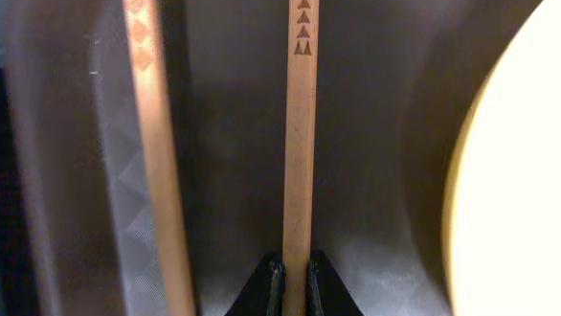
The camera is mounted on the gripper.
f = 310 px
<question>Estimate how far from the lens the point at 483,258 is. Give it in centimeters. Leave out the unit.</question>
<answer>8.9</answer>
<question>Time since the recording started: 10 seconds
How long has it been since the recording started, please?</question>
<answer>10 seconds</answer>
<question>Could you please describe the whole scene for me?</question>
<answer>This is a close-up of two thin, light brown sticks running roughly up and down the picture over a dark grey surface. Dark gripper tips are at the bottom, around the lower end of the middle stick. Part of a pale, round-edged object shows along the right side.</answer>
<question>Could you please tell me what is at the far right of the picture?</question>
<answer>A pale, cream-white object with a curved edge</answer>
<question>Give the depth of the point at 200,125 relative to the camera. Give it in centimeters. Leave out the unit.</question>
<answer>9.5</answer>
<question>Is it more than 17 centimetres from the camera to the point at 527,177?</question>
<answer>no</answer>
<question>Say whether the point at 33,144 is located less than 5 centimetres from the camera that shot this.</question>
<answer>no</answer>
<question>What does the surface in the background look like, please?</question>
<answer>Smooth and dark grey</answer>
